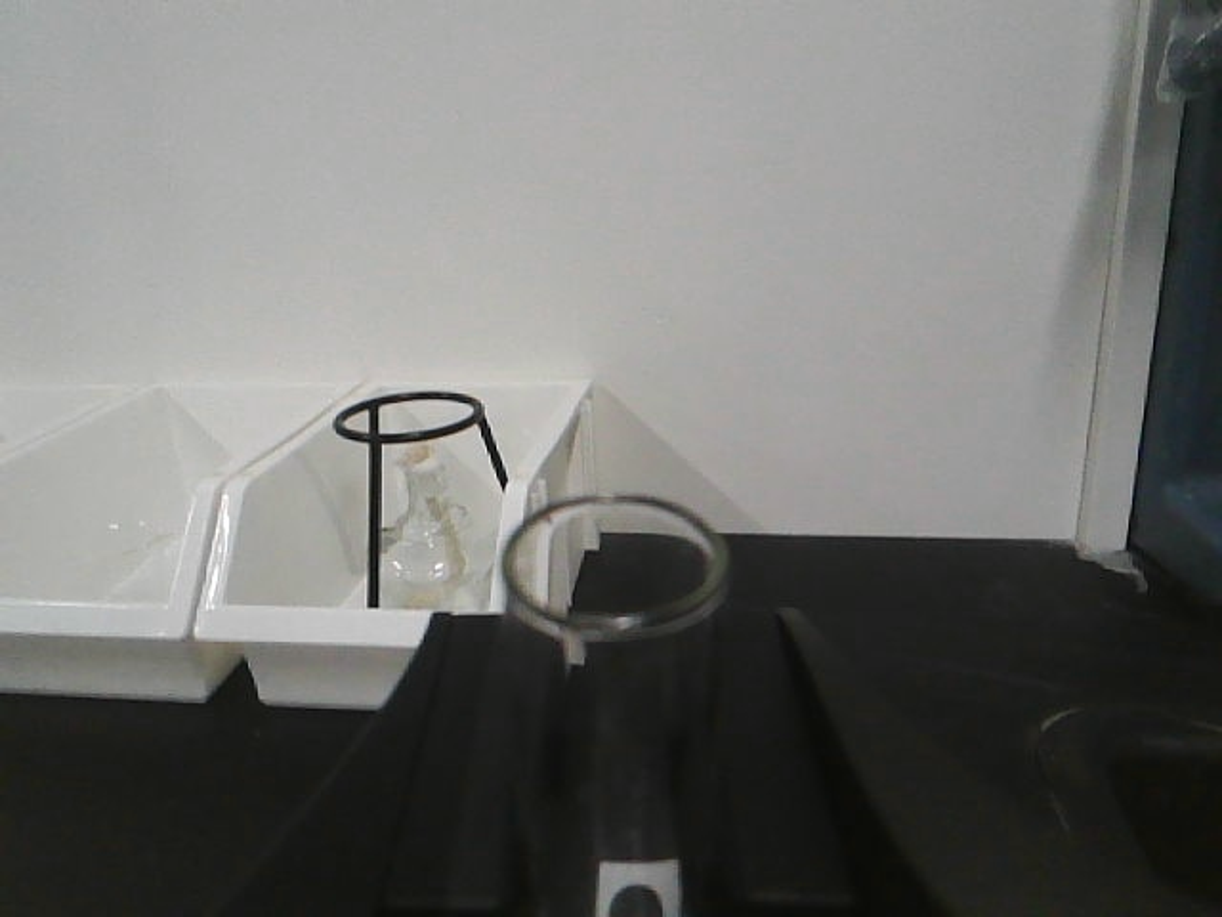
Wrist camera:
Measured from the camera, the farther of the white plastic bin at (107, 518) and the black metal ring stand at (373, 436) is the white plastic bin.
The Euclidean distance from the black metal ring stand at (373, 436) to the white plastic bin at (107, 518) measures 23.3 cm.
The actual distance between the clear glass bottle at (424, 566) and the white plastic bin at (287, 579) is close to 7.3 cm.
